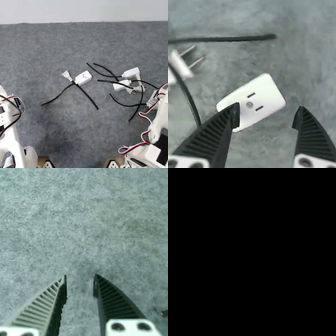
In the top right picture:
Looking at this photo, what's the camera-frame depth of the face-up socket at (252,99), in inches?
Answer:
About 4.8 in.
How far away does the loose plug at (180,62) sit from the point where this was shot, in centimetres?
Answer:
About 12.4 cm.
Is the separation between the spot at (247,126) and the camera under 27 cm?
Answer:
Yep.
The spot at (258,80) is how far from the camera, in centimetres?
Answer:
About 11.8 cm.
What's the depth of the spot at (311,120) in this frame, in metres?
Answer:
About 0.105 m.
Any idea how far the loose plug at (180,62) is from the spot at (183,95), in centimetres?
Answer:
About 2.9 cm.
